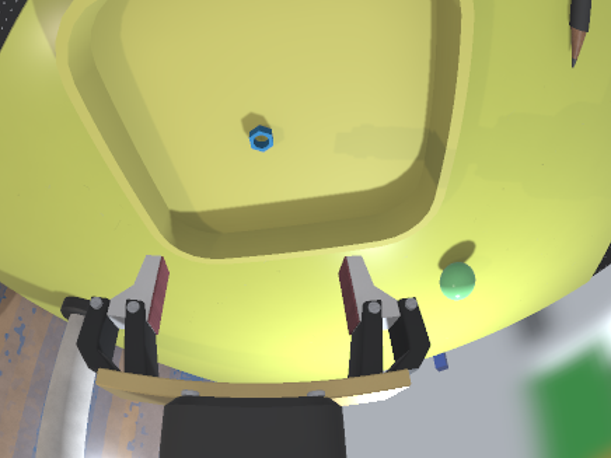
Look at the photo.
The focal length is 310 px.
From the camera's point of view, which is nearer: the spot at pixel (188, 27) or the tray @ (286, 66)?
The spot at pixel (188, 27).

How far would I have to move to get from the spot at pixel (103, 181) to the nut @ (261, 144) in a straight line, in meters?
0.123 metres.

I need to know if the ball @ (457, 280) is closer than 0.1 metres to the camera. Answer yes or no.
No.

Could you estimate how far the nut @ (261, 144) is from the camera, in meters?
0.174 metres.

